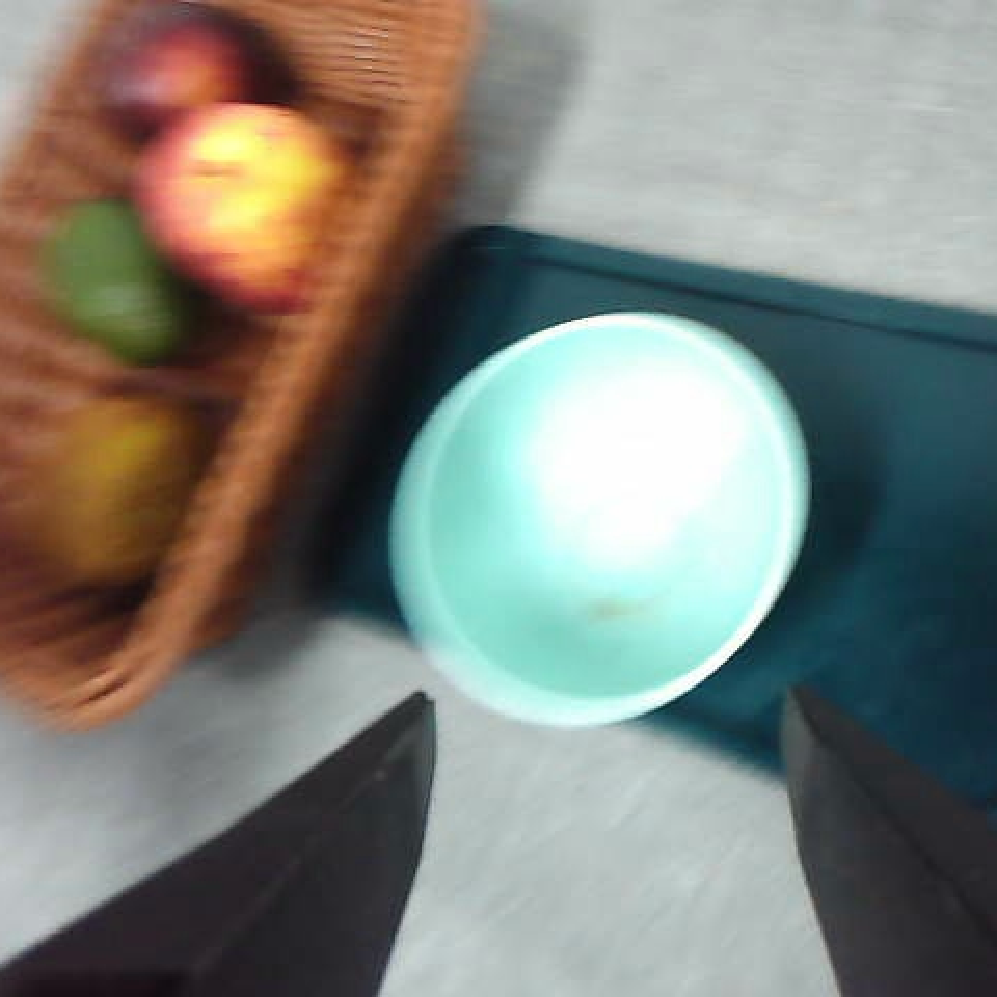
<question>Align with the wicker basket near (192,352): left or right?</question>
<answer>Left, that's it.</answer>
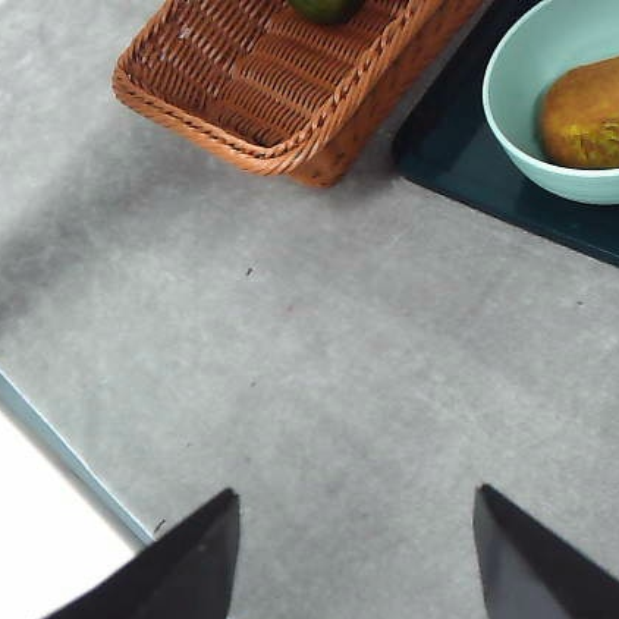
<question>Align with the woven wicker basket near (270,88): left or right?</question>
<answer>Left, that's it.</answer>
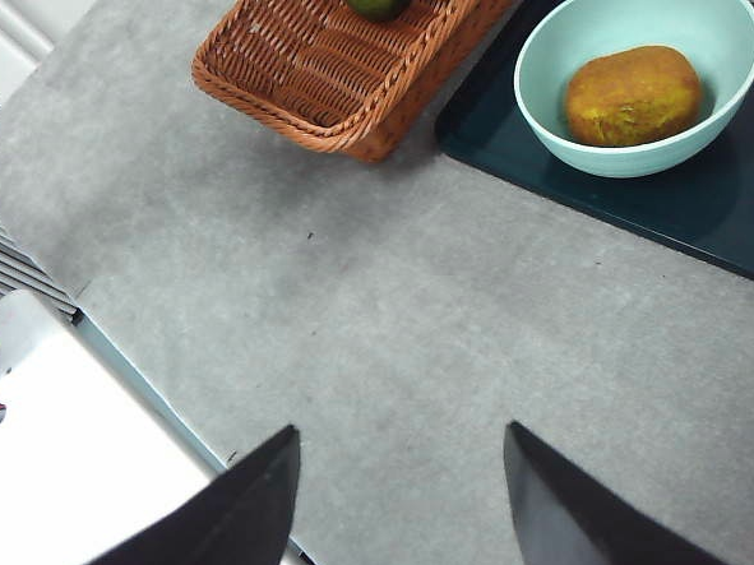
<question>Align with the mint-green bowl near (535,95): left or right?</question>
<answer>Right, that's it.</answer>
